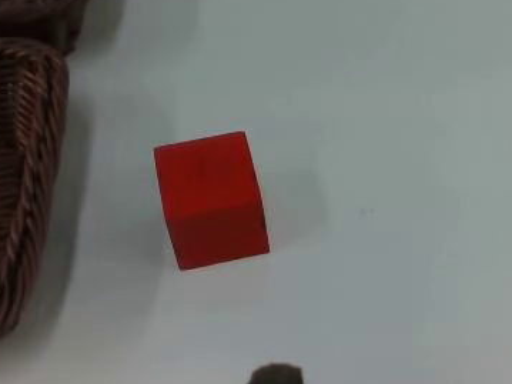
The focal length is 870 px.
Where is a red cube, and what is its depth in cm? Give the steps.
Position in the image: (208, 183)
Opposite edges: (199, 139), (223, 260)
Size in the image = √((223 − 199)² + (260 − 139)²) = 123 px
Physical size ≈ 6.5 cm
Distance from the camera = focal length × physical size / size in the image = 870 × 6.5 / 123 = 46.0 cm
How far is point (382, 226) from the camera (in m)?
0.481
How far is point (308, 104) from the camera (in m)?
0.542
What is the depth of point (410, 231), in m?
0.478
